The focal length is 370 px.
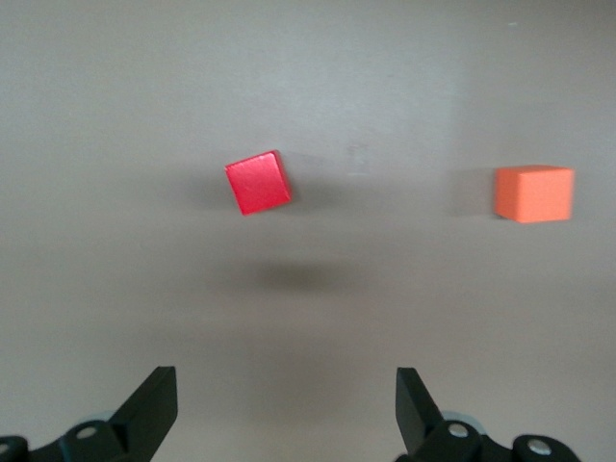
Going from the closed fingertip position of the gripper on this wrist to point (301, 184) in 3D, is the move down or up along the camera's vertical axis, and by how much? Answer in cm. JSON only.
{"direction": "up", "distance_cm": 11.6}

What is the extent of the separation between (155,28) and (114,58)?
0.05m

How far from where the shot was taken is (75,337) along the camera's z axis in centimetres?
43.8

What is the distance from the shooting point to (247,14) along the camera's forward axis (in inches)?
13.92

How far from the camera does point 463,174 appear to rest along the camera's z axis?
1.302 feet

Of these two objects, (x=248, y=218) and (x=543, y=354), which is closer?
(x=248, y=218)

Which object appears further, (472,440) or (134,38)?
(134,38)

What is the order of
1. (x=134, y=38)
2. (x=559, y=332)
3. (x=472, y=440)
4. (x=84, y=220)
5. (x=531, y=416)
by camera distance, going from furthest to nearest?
(x=531, y=416) > (x=559, y=332) > (x=84, y=220) > (x=134, y=38) > (x=472, y=440)

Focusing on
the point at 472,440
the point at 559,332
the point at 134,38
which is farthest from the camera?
the point at 559,332

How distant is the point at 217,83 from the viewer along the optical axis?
369 mm

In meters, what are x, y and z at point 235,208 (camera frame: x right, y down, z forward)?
(-0.082, -0.029, 0.403)

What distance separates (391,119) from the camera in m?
0.38

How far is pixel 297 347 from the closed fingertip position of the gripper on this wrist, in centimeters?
29.1

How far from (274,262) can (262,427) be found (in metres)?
0.23

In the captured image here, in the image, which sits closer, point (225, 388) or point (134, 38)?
point (134, 38)

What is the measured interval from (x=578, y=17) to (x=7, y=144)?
1.917 feet

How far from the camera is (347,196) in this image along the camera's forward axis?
40.1cm

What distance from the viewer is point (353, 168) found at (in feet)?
1.29

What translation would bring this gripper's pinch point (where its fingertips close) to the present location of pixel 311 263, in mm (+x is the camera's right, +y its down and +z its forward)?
(11, -31, 256)

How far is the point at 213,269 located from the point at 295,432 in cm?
24.1

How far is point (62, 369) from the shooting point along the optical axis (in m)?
0.45

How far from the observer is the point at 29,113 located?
37.3 centimetres

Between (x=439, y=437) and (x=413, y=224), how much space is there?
32.4 cm

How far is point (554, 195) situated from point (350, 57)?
0.784ft

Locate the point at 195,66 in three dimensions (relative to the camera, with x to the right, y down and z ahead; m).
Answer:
(-0.113, -0.166, 0.365)

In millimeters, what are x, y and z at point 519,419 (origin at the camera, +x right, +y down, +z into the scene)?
(269, 238, 478)

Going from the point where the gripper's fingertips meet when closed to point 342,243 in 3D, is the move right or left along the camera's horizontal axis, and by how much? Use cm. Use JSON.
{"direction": "right", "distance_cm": 4.5}
